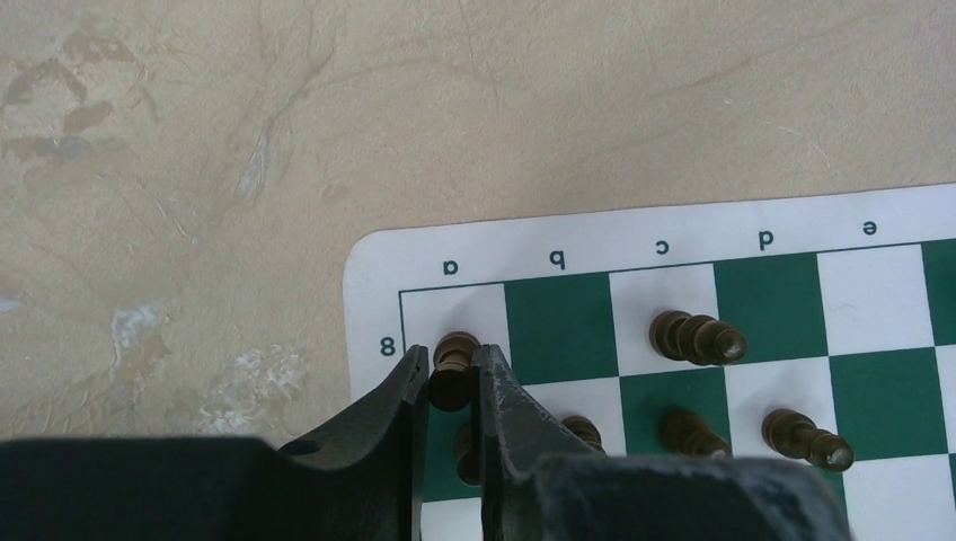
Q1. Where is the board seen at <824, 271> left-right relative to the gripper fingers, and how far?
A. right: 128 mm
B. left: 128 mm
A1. A

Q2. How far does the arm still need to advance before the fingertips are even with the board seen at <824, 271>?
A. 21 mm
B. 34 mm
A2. B

